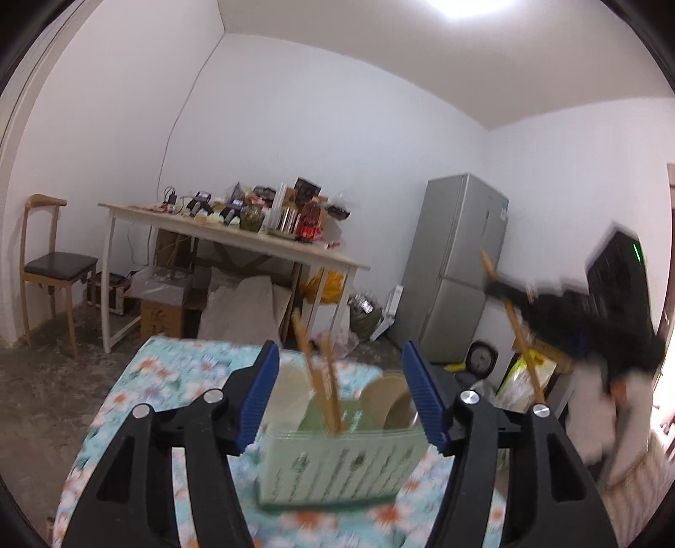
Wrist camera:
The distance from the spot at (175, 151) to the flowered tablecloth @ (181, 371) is 2.27 m.
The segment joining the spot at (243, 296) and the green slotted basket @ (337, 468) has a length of 1.30 m.
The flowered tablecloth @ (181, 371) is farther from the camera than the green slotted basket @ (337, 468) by 0.16 m.
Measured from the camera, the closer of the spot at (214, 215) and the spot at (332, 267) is the spot at (332, 267).
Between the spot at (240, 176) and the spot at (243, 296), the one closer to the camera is the spot at (243, 296).
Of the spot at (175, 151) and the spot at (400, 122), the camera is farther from the spot at (400, 122).
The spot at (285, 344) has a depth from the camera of 1.68 m.
